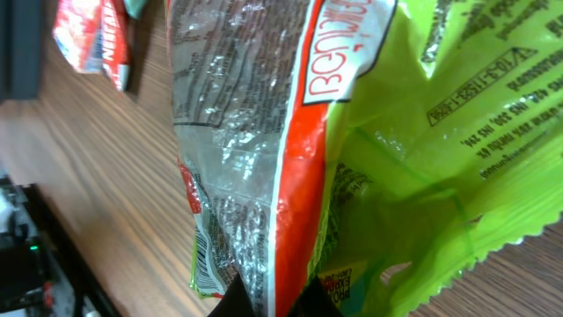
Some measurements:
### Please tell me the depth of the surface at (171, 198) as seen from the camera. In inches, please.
9.2

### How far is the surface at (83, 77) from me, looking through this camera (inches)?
12.1

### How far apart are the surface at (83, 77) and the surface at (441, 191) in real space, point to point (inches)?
13.9

